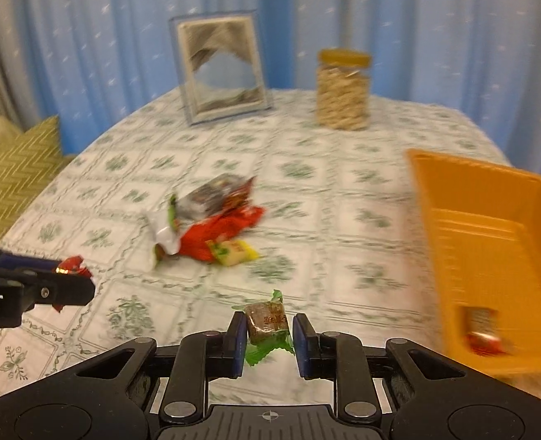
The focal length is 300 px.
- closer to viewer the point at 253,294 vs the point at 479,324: the point at 479,324
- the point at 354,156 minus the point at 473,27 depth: -10 cm
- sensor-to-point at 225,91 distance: 55 cm
